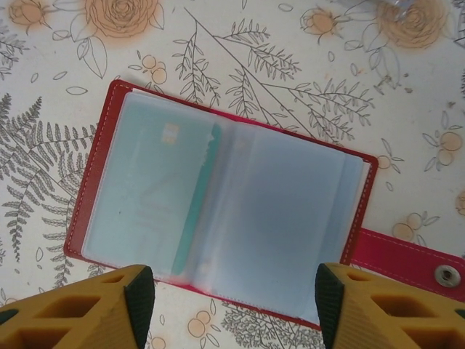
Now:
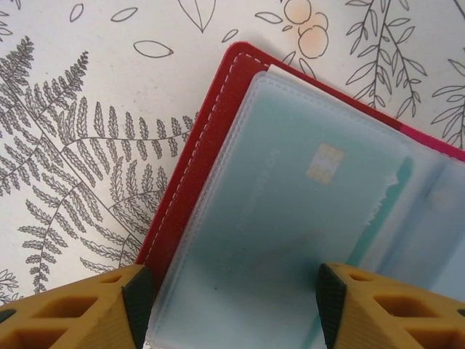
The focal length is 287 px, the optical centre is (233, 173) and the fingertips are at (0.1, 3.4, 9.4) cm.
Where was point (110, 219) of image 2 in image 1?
[59, 189]
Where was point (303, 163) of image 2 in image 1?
[158, 135]
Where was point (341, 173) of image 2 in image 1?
[180, 137]
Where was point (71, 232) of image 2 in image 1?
[35, 201]
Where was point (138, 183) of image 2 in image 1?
[74, 164]
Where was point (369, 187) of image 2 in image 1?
[198, 143]
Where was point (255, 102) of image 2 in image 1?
[126, 107]
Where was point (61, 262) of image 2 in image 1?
[29, 222]
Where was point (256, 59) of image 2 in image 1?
[125, 87]
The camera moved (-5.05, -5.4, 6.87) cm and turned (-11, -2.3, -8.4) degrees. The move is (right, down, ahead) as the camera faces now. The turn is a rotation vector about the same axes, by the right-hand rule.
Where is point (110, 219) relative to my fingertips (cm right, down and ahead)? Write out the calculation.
In image 1: (59, 189)
Lens distortion: small
Corrected for the turn = (59, 189) rotated by (11, 2.3, 8.4) degrees = (75, 109)
Shift in y = 109 − 219 = -110 px
Pixels from centre = 109 − 173 = -64 px
Depth = (focal length × move down − pixels from centre × move ahead) ÷ shift = (287 × (-5.4) − (-64) × 6.87) ÷ (-110) = (-1549.8 − (-439.68)) ÷ (-110) = -1110.12 ÷ (-110) = 10.1 cm
Right of the camera = (x − centre x) × depth ÷ focal length = (110 − 233) × 10.1 ÷ 287 = -4.3 cm
Down from the camera = (y − centre y) × depth ÷ focal length = (219 − 173) × 10.1 ÷ 287 = 1.6 cm
From the fingertips = (right, down, depth) − fingertips = (-4.3, 1.6, 10.1) − (0.1, 3.4, 9.4) = (-4.4, -1.8, 0.7) cm
Is that point where the fingertips would close? maybe
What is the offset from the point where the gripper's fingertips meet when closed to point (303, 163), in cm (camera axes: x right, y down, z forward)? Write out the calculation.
In image 1: (158, 135)
Lens distortion: small
Corrected for the turn = (158, 135) rotated by (11, 2.3, 8.4) degrees = (178, 67)
Shift in x = 178 − 303 = -125 px
Pixels from centre = 178 − 233 = -55 px
Depth = (focal length × move right − pixels from centre × move ahead) ÷ shift = (287 × (-5.05) − (-55) × 6.87) ÷ (-125) = (-1449.35 − (-377.85)) ÷ (-125) = -1071.5 ÷ (-125) = 8.6 cm
Right of the camera = (x − centre x) × depth ÷ focal length = (303 − 233) × 8.6 ÷ 287 = 2.1 cm
Down from the camera = (y − centre y) × depth ÷ focal length = (163 − 173) × 8.6 ÷ 287 = -0.3 cm
From the fingertips = (right, down, depth) − fingertips = (2.1, -0.3, 8.6) − (0.1, 3.4, 9.4) = (2.0, -3.7, -0.8) cm
Is that point where the fingertips would close? no
